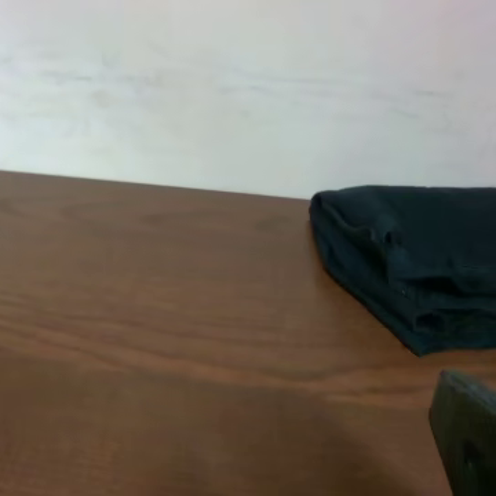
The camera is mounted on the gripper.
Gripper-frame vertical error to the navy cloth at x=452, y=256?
11.9 cm down

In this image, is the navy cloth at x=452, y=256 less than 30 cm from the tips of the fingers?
no

